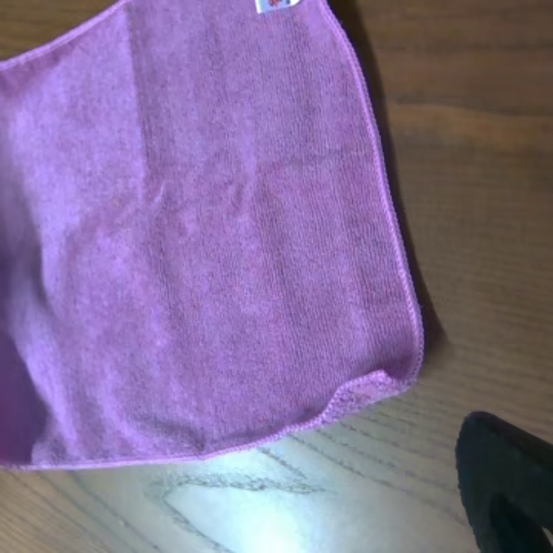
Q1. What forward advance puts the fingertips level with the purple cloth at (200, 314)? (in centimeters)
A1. 19.0 cm

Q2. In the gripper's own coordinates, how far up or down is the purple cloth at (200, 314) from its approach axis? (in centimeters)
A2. down 7.4 cm

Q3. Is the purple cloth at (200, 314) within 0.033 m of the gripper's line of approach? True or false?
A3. false

